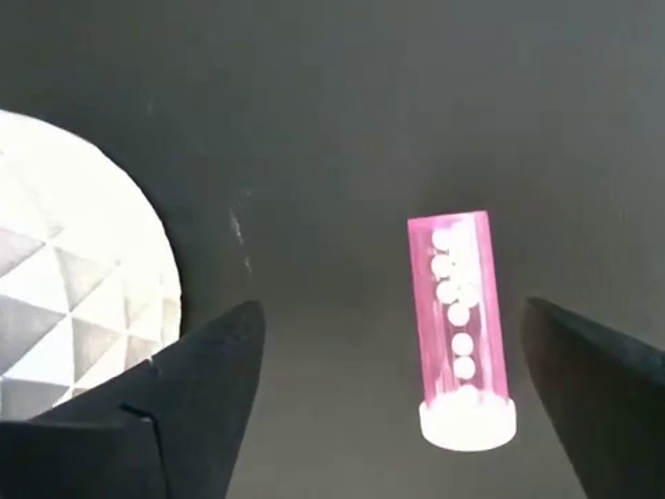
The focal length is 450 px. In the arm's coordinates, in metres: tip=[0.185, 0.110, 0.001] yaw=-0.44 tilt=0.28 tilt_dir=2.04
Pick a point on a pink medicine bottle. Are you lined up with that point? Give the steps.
Pink medicine bottle: pixel (464, 326)
Where the gripper would land: (410, 310)
Error right in the image: about 0.014 m
Error up in the image: about 0.005 m (as if seen from straight overhead; perspective puts the point's pixel below the landing spot)
Image right, in the arm's axes = (cos(yaw), sin(yaw)) = (cos(-0.44), sin(-0.44)) = (0.905, -0.426)
Image up, in the arm's axes = (-sin(yaw), cos(yaw)) = (0.426, 0.905)
Move = error right * image right + error up * image up = 0.014 * (0.905, -0.426) + 0.005 * (0.426, 0.905) = (0.015, -0.001) m
New position = tip + move = (0.185, 0.110) + (0.015, -0.001) = (0.200, 0.109) m
Distance to move = sqrt(0.015^2 + (-0.001)^2) = 0.015 m
Lined up (within 0.02 m)? 0.015 < 0.02, so yes
